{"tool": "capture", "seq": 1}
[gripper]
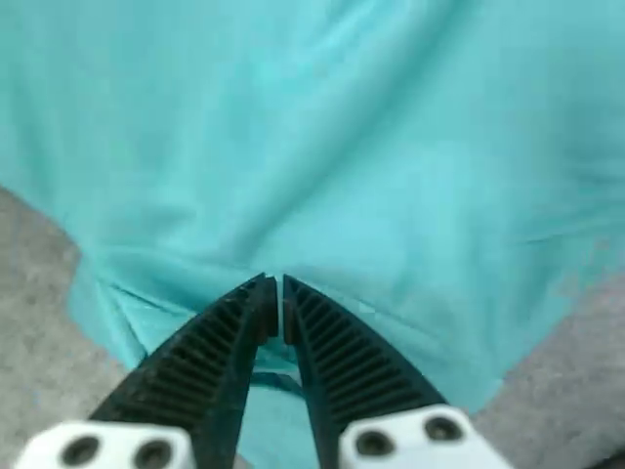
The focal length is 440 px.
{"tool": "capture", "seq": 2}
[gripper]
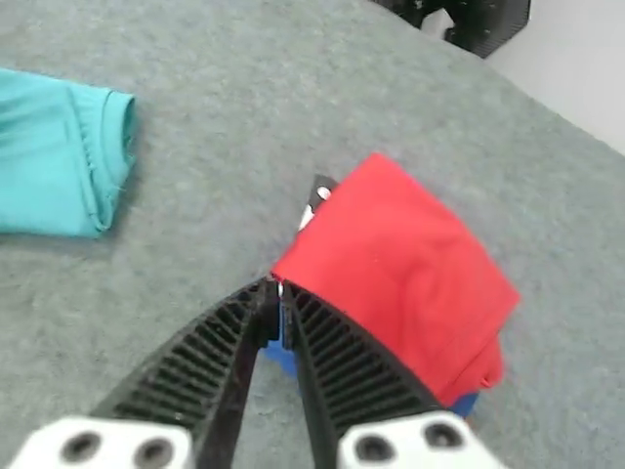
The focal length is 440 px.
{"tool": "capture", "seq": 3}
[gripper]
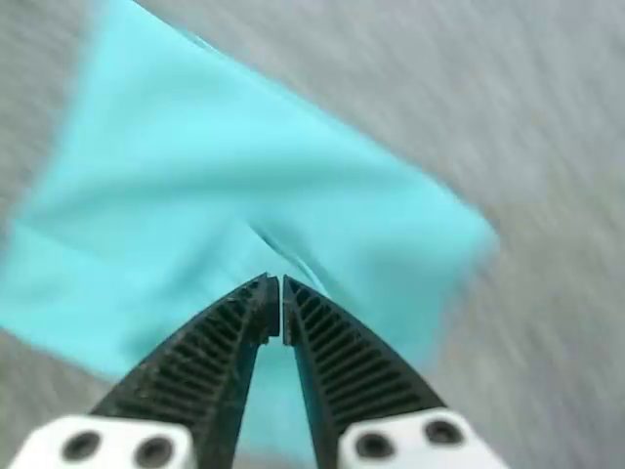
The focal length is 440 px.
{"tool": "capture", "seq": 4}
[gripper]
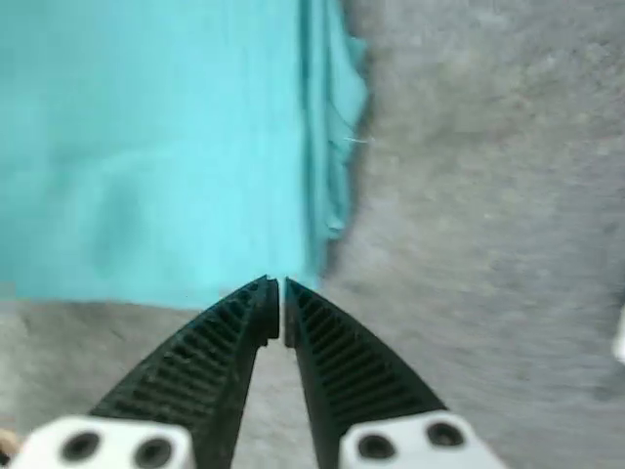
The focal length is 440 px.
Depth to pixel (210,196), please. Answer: The camera is 0.180 m from pixel (210,196).
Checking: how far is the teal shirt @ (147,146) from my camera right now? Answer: It's roughly 0.172 m from the lens.
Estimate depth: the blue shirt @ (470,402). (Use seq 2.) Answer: Roughly 0.313 m from the viewpoint.
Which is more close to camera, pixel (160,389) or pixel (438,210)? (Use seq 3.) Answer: Should be pixel (160,389).
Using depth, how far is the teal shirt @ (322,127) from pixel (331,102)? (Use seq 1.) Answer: About 0.007 m.
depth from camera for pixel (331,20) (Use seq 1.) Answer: It's 0.121 m away.
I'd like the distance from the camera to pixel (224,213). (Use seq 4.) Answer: 0.183 m, roughly.
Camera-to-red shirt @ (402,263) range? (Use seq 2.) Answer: Approximately 0.304 m.
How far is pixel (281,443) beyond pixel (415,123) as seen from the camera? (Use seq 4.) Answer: Something like 0.086 m.
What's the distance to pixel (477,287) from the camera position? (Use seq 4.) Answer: Roughly 0.193 m from the viewpoint.
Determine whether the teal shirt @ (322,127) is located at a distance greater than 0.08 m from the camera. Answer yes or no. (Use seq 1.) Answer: Yes.
